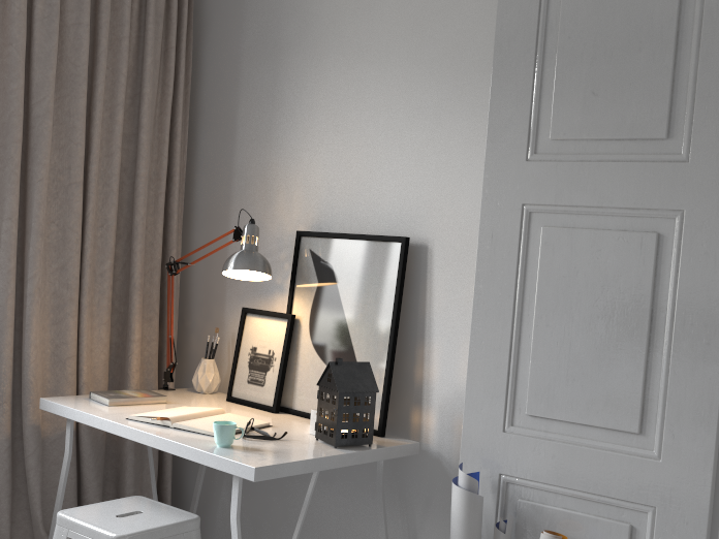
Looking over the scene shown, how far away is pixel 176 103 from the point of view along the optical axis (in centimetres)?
353

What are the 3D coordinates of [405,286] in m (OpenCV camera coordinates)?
(0.14, 0.05, 2.85)

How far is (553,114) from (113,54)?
1.75m

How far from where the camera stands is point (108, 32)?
336cm

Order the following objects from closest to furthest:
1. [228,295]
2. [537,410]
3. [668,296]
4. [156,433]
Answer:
[668,296]
[537,410]
[156,433]
[228,295]

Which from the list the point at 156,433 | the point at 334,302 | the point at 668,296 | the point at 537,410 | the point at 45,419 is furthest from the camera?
the point at 45,419

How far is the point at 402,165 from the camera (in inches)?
113

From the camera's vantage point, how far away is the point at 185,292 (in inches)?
143

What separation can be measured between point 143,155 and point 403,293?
1182 mm

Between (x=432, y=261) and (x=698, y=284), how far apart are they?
0.87 metres

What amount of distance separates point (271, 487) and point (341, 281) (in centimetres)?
83

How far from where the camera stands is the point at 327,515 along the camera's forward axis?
3.04 m

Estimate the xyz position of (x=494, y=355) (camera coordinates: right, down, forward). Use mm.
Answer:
(360, 230, 2430)

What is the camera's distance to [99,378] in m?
3.33

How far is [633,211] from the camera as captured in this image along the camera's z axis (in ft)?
7.32

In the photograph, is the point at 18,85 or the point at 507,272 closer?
the point at 507,272

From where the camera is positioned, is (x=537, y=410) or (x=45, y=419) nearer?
(x=537, y=410)

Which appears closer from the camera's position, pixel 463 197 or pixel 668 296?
pixel 668 296

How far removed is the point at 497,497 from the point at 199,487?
54.9 inches

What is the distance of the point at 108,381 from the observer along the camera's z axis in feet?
11.3

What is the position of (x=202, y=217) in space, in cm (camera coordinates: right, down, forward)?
(-60, -20, 357)

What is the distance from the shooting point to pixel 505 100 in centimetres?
244

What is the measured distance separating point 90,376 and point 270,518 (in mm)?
821
